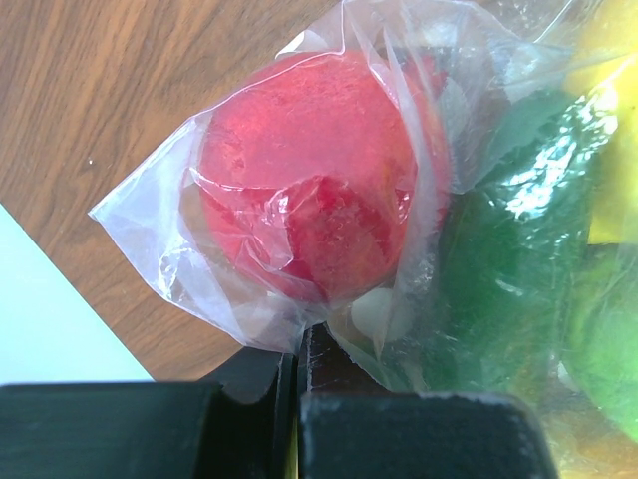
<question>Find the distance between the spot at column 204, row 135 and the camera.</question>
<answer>Approx. 11.2 centimetres.</answer>
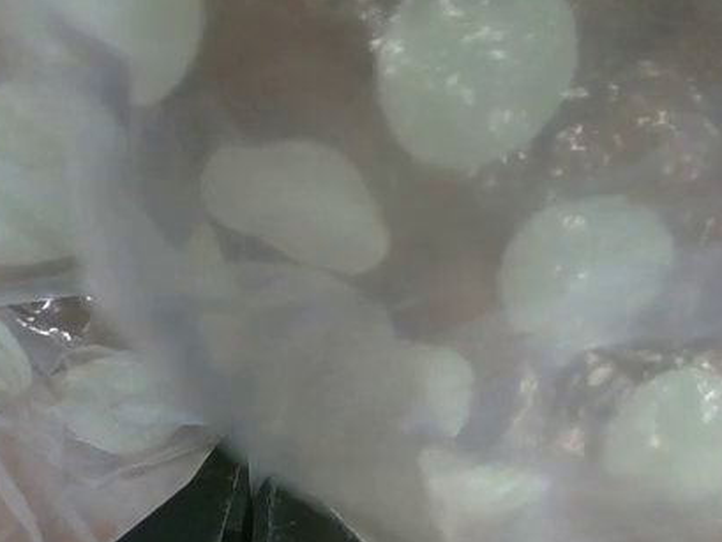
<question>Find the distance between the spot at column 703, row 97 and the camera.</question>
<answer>Approx. 11.2 centimetres.</answer>
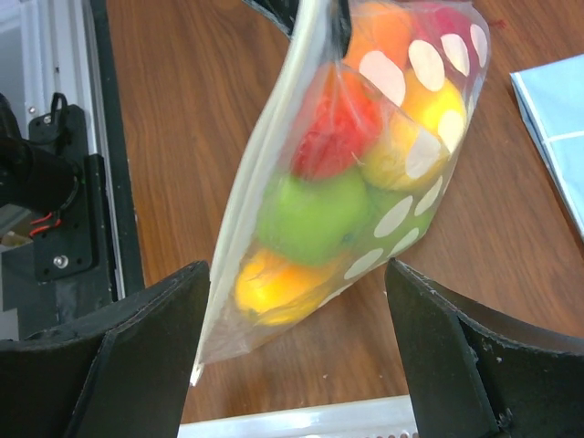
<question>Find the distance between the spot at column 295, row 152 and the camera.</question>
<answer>Approx. 13.3 centimetres.</answer>
